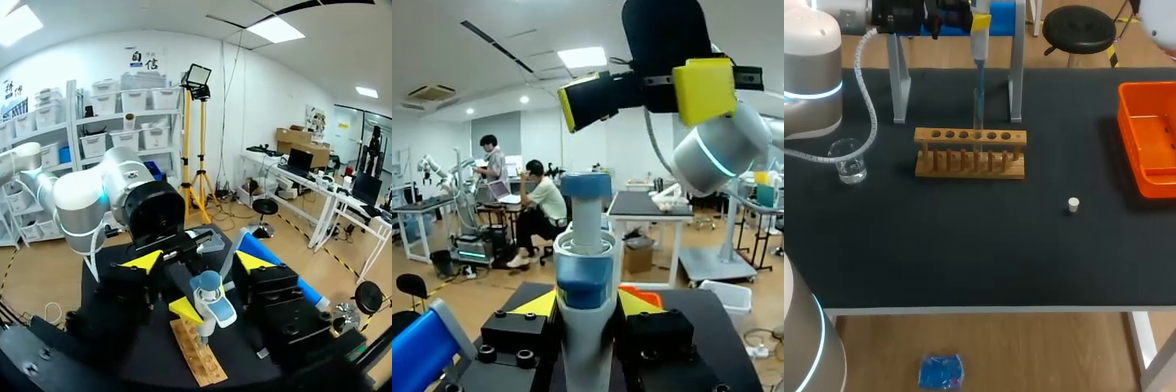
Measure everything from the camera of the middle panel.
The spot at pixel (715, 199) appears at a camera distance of three hundred sixty-four centimetres.
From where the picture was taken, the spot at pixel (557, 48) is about two hundred forty-three centimetres away.
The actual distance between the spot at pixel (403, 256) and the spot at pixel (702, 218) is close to five hundred thirty-three centimetres.
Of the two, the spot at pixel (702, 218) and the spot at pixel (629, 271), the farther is the spot at pixel (702, 218).
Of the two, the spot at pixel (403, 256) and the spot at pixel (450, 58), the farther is the spot at pixel (403, 256).
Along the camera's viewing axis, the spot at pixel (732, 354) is thirty-seven centimetres out.
